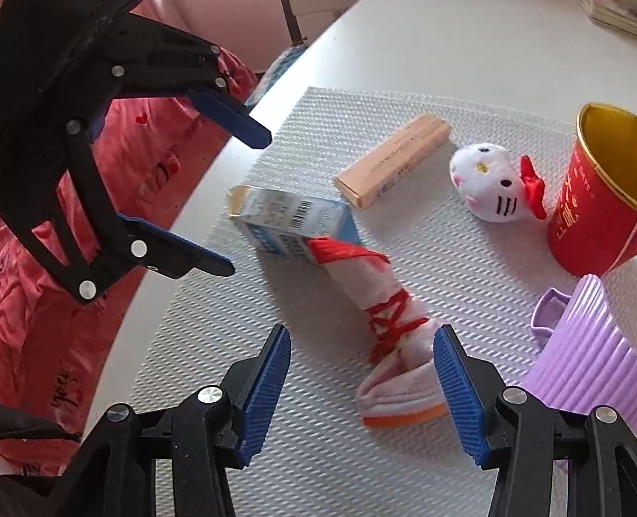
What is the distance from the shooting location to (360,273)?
147 millimetres

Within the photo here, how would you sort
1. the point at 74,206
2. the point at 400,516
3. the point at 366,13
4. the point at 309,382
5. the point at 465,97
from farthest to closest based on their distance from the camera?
1. the point at 74,206
2. the point at 366,13
3. the point at 465,97
4. the point at 309,382
5. the point at 400,516

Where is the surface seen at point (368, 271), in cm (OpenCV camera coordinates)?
(2.2, 0.6, 14.6)

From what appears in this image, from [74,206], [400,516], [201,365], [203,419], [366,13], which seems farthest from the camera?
[74,206]

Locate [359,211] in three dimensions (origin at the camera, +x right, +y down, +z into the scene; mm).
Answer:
(25, -29, 204)

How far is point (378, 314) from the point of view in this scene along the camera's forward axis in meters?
0.150

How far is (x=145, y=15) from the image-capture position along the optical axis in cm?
116.0

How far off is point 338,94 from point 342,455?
0.286 meters

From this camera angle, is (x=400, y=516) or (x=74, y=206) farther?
(x=74, y=206)

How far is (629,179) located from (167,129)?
110.6 centimetres

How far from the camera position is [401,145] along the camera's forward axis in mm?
201

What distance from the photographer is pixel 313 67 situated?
1.058 ft

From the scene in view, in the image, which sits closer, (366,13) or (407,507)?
(407,507)

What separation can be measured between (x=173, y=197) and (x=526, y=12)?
3.598 ft

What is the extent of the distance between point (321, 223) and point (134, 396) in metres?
0.175

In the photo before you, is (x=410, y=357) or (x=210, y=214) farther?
(x=210, y=214)

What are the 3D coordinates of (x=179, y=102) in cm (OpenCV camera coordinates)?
(-47.1, -50.3, 94.2)

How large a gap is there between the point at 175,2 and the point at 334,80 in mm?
1629

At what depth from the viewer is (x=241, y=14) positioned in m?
1.217

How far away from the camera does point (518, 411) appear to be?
6.5 centimetres

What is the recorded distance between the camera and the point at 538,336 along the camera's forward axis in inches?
5.38

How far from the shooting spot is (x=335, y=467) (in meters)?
0.140

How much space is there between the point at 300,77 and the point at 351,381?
0.302 m
